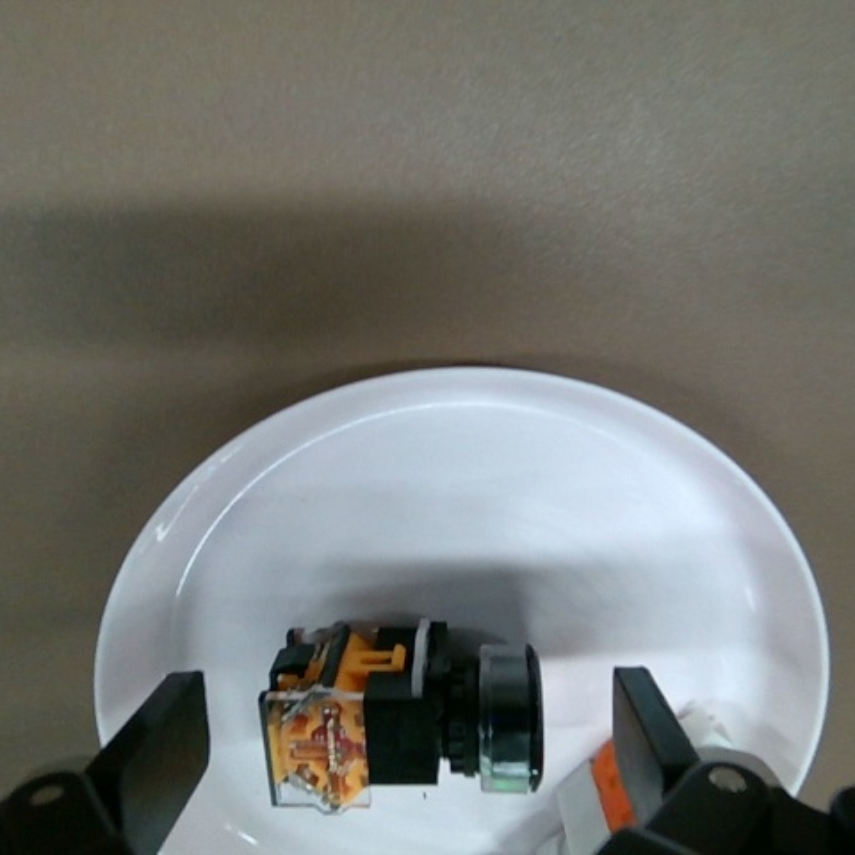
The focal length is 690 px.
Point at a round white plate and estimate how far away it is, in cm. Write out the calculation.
Position in the image: (515, 506)
Endpoints: (105, 610), (820, 610)
Apparent span = 820 - 105 = 715 px
Physical span: about 17.3 cm
Depth = focal length * physical span / apparent span = 690 * 17.3 / 715 = 16.7 cm
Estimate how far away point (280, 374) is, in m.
0.166
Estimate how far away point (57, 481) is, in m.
0.171
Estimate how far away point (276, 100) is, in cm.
14.7
